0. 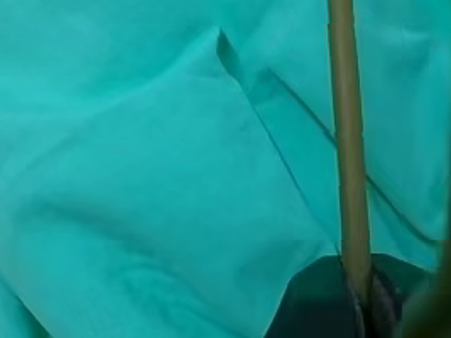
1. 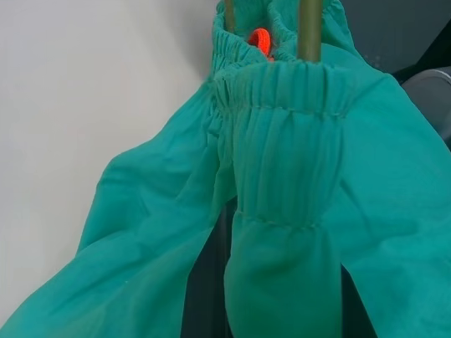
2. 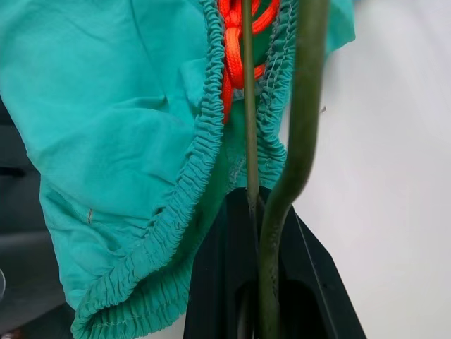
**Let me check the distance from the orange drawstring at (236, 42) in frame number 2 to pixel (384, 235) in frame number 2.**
6.2 inches

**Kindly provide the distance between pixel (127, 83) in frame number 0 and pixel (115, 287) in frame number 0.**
1.7 inches

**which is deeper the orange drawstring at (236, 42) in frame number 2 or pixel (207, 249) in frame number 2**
The orange drawstring at (236, 42) in frame number 2

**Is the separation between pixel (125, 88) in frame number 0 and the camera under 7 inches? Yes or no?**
Yes

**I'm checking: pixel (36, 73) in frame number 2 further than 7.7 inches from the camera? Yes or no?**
No

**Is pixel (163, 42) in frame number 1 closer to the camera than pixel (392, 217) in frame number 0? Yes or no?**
No

